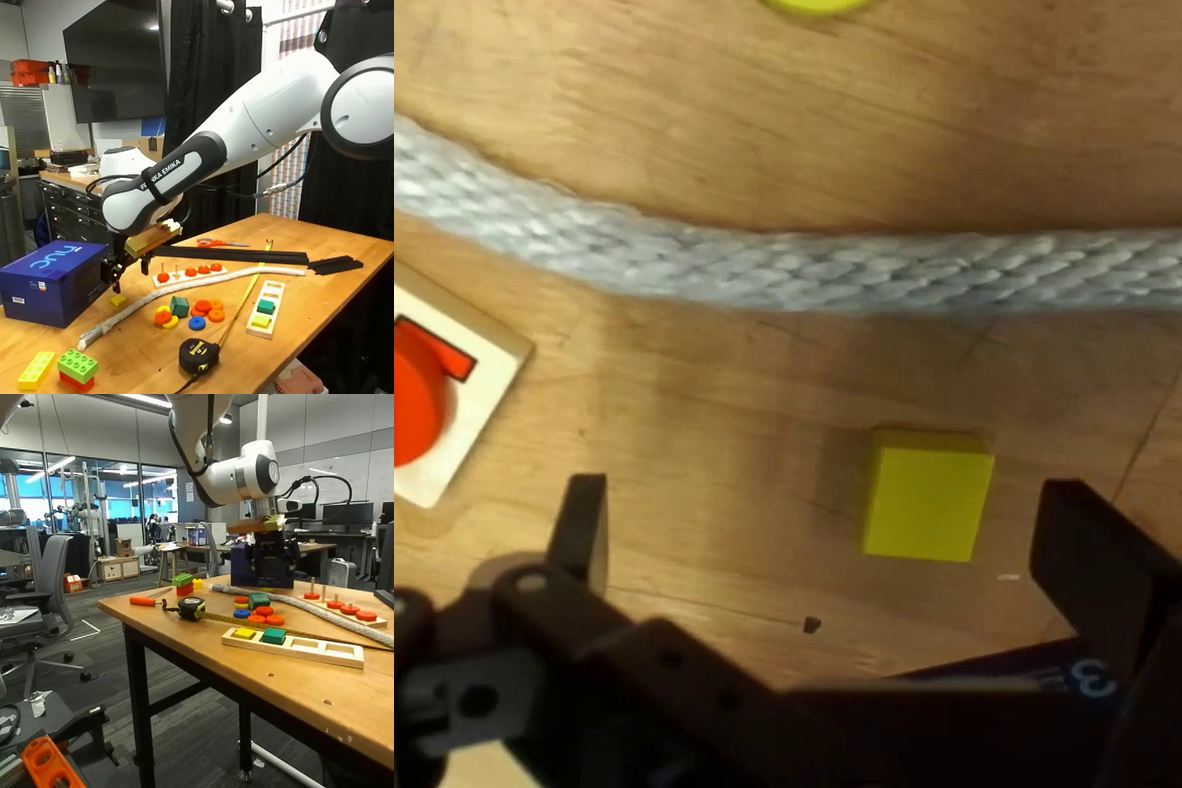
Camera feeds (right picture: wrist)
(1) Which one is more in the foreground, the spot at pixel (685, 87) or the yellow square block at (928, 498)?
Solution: The spot at pixel (685, 87).
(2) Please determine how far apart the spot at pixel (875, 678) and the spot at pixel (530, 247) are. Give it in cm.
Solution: 16.1 centimeters.
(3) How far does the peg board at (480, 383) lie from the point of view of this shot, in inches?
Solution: 7.2 inches.
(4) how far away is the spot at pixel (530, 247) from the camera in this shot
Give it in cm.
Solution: 16.7 centimeters.
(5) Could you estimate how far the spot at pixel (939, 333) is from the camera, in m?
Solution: 0.195 meters.
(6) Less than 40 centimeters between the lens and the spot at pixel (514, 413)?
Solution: Yes.
